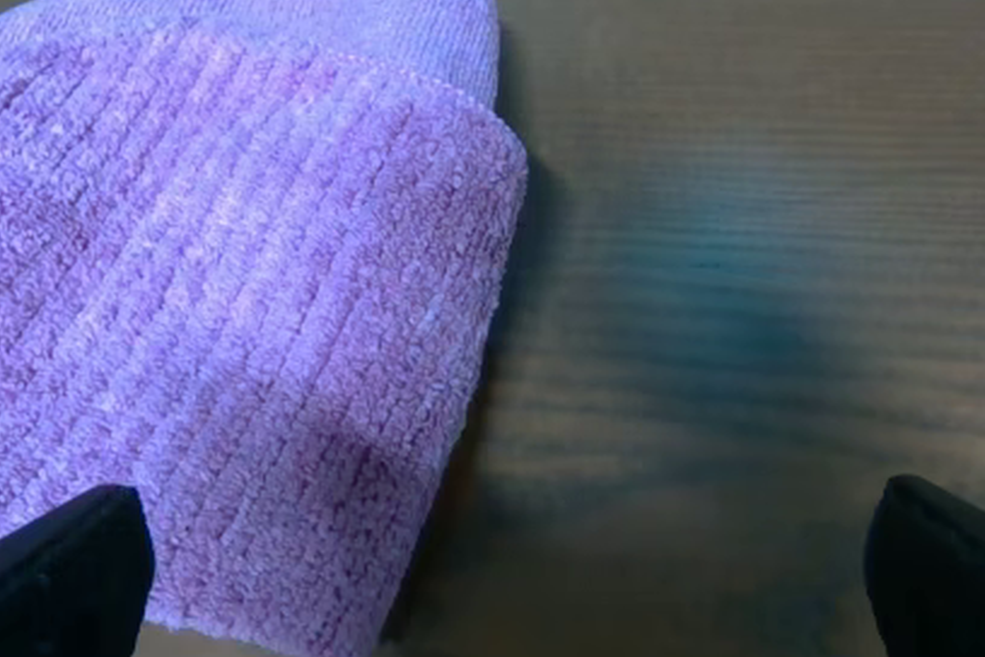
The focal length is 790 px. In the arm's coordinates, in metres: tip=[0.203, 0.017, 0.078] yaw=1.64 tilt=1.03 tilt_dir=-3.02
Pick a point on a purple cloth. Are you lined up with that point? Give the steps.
Purple cloth: pixel (131, 276)
Spot straight below the gripper: (519, 615)
Offset right in the picture ≈ -0.077 m
Offset up in the picture ≈ 0.057 m
Picture right, in the arm's axes = (cos(yaw), sin(yaw)) = (cos(1.64), sin(1.64)) = (-0.069, 0.998)
Picture up, in the arm's axes = (-sin(yaw), cos(yaw)) = (-0.998, -0.069)
Move = offset right × picture right + offset up × picture up = -0.077 × (-0.069, 0.998) + 0.057 × (-0.998, -0.069) = (-0.052, -0.081) m
Goal = tip + move = (0.203, 0.017) + (-0.052, -0.081) = (0.151, -0.064) m
Distance to move = √((-0.052)² + (-0.081)²) = 0.096 m
Lined up (within 0.02 m)? 0.096 ≥ 0.02, so no
